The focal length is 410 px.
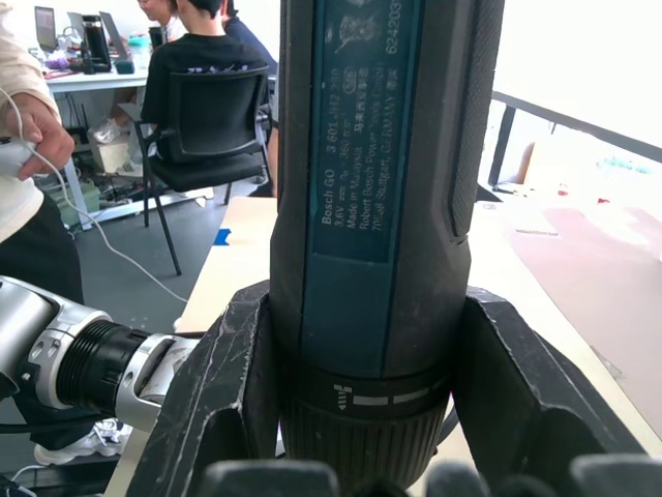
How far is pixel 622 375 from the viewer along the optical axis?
1.159 feet

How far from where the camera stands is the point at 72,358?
24.9 cm

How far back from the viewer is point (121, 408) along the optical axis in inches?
9.34

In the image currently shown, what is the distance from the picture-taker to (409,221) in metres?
0.062

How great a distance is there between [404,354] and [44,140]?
625 mm

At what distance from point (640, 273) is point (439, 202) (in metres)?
0.580

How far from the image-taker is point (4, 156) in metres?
0.525

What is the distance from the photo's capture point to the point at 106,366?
0.247m

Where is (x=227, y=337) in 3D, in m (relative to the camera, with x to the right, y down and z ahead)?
(-0.017, 0.015, 0.067)

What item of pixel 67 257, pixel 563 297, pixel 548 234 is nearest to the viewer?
pixel 563 297

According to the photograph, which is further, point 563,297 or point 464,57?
point 563,297

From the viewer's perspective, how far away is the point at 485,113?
0.209 ft

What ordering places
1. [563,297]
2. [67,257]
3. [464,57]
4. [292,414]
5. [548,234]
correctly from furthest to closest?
[67,257]
[548,234]
[563,297]
[292,414]
[464,57]

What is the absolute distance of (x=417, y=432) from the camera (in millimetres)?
78

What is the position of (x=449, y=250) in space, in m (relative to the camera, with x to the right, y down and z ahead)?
(0.019, 0.001, 0.066)

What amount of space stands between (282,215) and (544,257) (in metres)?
0.544

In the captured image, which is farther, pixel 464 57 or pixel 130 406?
pixel 130 406

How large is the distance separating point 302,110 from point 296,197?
1.3cm

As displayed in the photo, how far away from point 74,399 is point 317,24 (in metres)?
0.277

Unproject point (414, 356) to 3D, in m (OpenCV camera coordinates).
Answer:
(0.014, 0.019, 0.071)

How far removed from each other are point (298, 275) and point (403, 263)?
0.059 ft

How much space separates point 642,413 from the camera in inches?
12.55

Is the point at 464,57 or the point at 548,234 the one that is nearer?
the point at 464,57
